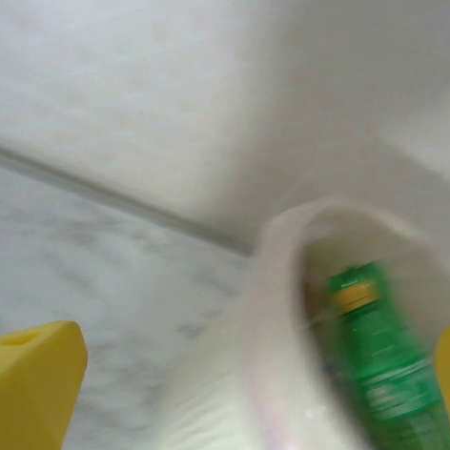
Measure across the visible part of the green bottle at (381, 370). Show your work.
Actual size ≈ 5.8 cm
Edge pixels: (350, 384), (425, 353)
Apparent size = √((425 - 350)² + (384 - 353)²) = 81 px
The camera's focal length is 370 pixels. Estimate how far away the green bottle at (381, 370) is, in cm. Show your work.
Distance from the camera = focal length × actual size / apparent size = 370 × 5.8 / 81 = 26.5 cm
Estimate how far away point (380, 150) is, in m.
0.539
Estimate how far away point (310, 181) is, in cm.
58.5
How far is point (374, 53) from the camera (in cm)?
43.0
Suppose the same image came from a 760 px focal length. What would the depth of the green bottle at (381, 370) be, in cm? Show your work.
Distance from the camera = focal length × actual size / apparent size = 760 × 5.8 / 81 = 54.4 cm
